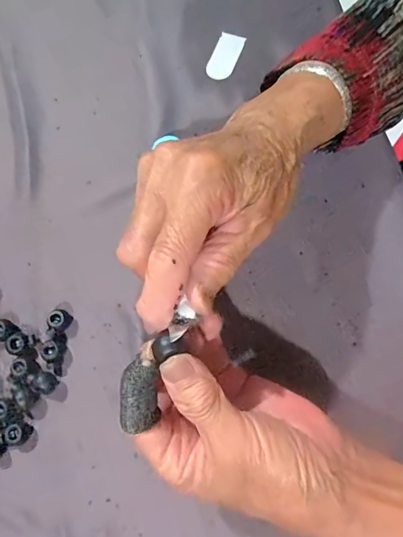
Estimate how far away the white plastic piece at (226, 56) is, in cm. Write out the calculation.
Endpoints: (234, 34), (214, 79)
True size ≈ 4.3 cm
Apparent size = √((234 - 214)² + (79 - 34)²) = 49 px
Focal length ≈ 430 px
Distance = focal length · true size / apparent size = 430 · 4.3 / 49 = 37.7 cm
